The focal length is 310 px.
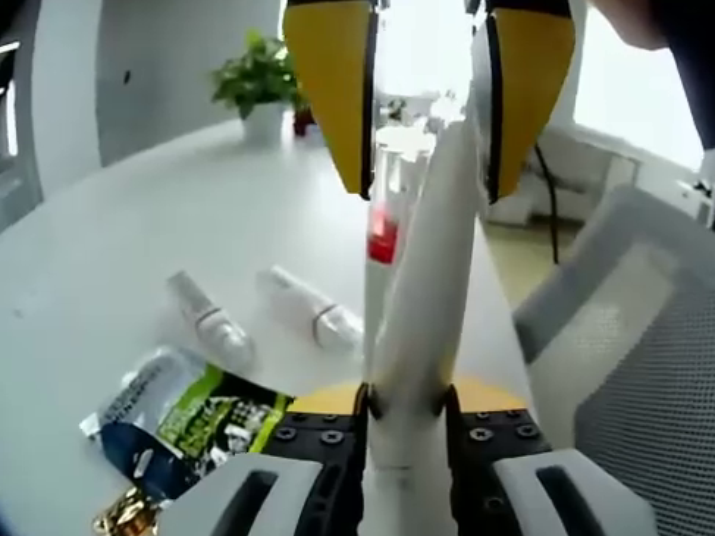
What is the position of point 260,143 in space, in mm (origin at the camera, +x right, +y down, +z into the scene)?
(-313, -383, 890)

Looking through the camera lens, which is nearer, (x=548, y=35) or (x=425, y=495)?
(x=548, y=35)

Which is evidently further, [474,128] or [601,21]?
[601,21]

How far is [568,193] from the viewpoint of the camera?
1.942 meters

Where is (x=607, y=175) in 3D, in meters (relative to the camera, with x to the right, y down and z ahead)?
(1.956, -0.715, 1.798)

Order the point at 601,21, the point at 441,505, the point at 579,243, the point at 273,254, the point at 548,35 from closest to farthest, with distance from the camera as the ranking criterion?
the point at 548,35 → the point at 441,505 → the point at 579,243 → the point at 273,254 → the point at 601,21

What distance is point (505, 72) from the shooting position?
0.051 metres

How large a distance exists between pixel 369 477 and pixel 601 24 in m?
2.995

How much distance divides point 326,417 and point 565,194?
252.7 cm

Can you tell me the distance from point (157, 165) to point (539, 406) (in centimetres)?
98.5

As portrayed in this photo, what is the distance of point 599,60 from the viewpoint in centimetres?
147.0

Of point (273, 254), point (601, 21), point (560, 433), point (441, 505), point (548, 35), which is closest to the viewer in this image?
point (548, 35)

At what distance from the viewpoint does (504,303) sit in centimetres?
27.9

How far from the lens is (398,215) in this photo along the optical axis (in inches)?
4.32

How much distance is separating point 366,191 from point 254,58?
987mm

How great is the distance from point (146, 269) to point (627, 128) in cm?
306.4

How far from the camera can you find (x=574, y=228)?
2034mm

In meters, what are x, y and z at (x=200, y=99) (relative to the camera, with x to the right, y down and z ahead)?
(-1.374, -1.375, 2.104)

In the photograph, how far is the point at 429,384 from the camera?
0.087 metres

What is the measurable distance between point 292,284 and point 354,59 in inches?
8.60

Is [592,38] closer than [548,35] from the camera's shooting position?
No

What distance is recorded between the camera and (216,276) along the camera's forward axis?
0.309 metres

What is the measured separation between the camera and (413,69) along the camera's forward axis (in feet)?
6.189
